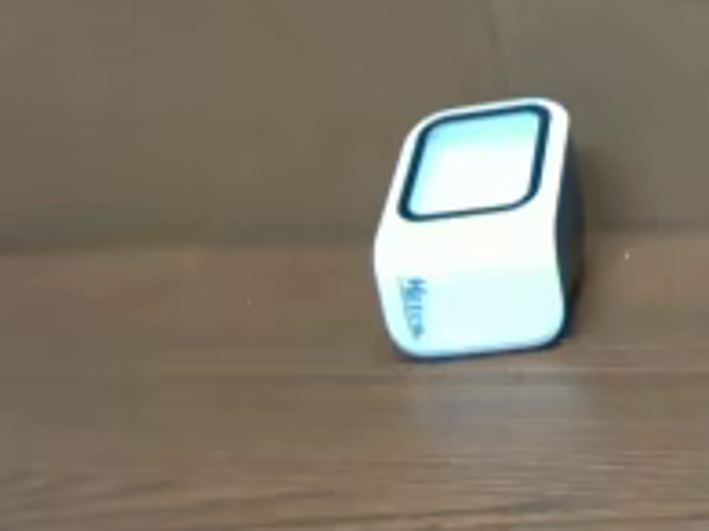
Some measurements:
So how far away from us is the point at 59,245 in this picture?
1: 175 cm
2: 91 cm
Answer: 2
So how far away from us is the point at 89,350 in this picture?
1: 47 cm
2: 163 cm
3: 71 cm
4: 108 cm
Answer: 3
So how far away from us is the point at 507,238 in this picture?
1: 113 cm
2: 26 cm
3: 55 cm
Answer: 3
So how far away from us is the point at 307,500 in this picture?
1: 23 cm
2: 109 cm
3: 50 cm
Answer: 3
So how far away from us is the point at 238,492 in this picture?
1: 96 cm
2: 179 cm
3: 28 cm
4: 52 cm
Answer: 4
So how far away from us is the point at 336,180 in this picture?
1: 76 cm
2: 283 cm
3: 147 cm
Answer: 1
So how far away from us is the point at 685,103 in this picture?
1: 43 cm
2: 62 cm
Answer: 2
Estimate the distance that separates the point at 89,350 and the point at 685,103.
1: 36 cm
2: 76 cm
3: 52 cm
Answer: 1
